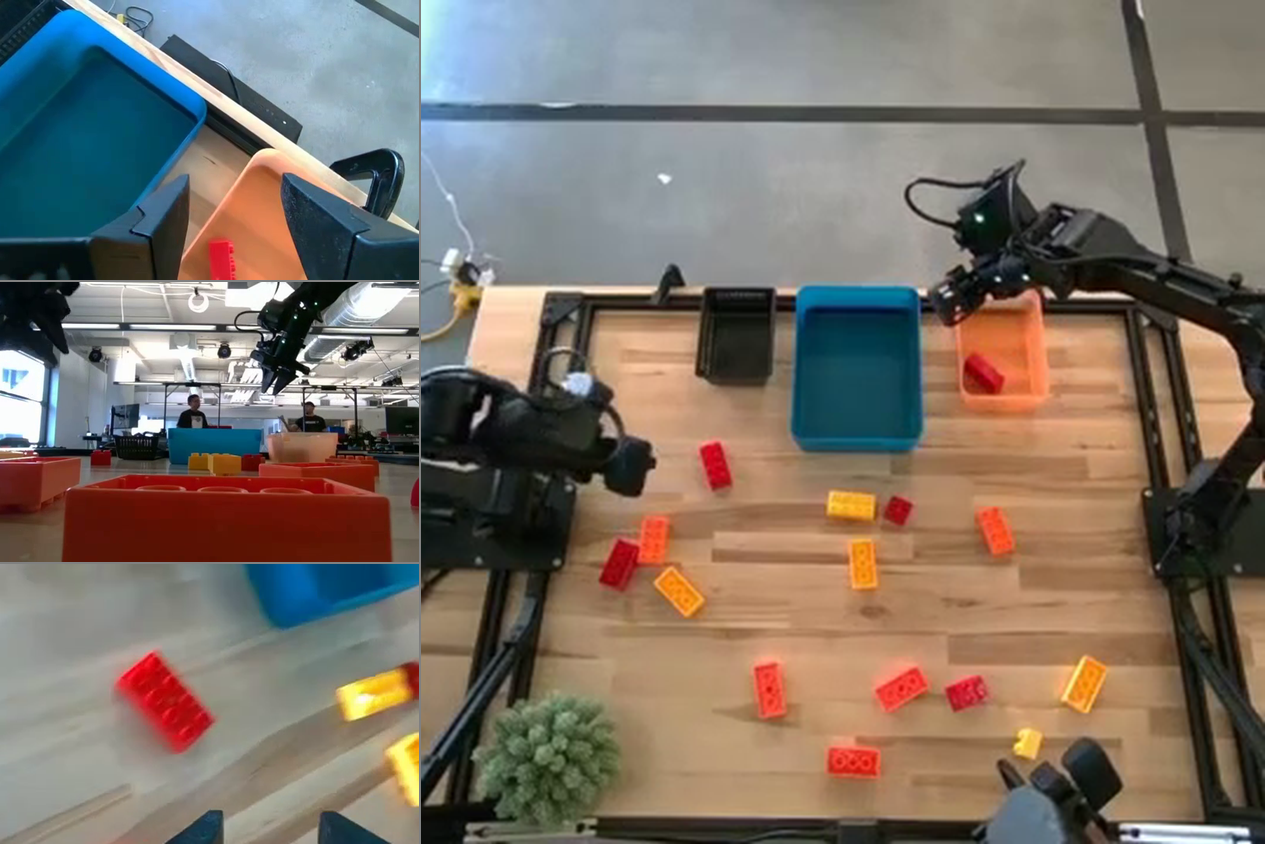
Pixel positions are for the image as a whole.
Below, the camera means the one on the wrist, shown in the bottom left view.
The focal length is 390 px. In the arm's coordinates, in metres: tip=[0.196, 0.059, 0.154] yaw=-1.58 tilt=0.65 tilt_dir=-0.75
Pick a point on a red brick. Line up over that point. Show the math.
Red brick: at (165, 701)
Going straight down, the gripper lands at: (141, 818)
Gap right in the image: about 0.009 m
Gap up in the image: about 0.077 m
Image right, in the arm's axes = (cos(yaw), sin(yaw)) = (cos(-1.58), sin(-1.58)) = (-0.009, -1.000)
Image up, in the arm's axes = (-sin(yaw), cos(yaw)) = (1.000, -0.009)
Move = gap right * image right + gap up * image up = 0.009 * (-0.009, -1.000) + 0.077 * (1.000, -0.009) = (0.077, -0.010) m
Goal = tip + move = (0.196, 0.059) + (0.077, -0.010) = (0.273, 0.049) m
Distance to move = sqrt(0.077^2 + (-0.010)^2) = 0.078 m
Already lined up (within 0.02 m)? 0.078 >= 0.02, so no
